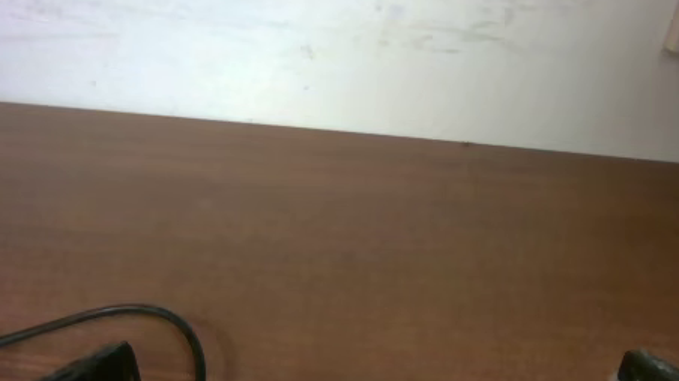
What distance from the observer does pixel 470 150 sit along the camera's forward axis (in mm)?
601

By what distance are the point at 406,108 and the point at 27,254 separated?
0.418m

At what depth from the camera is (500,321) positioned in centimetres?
34.3

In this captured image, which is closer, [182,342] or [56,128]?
[182,342]

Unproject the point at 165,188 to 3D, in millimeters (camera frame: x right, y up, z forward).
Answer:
(-167, 2, 488)

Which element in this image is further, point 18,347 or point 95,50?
point 95,50

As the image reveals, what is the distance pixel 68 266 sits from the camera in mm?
381

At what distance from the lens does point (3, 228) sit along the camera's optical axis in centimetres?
41.8

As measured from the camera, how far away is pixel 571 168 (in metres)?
0.573

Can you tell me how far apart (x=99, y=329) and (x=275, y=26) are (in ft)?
1.261

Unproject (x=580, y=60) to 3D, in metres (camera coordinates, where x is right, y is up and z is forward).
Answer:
(0.288, 0.155, 0.558)

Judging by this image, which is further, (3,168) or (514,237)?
(3,168)

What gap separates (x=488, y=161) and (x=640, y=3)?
243 mm

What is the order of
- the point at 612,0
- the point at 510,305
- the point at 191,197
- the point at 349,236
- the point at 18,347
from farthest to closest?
the point at 612,0, the point at 191,197, the point at 349,236, the point at 510,305, the point at 18,347

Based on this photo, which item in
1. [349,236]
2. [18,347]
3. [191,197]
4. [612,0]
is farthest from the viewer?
[612,0]

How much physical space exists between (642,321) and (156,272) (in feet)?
1.207

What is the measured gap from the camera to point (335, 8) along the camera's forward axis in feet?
1.835

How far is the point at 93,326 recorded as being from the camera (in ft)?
1.081

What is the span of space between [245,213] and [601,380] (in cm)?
31.4

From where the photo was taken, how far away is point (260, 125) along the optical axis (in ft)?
2.083

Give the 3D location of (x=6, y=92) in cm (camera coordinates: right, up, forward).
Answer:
(-42.0, 12.5, 65.2)

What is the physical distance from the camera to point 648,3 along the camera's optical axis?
519mm

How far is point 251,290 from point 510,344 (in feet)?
0.616
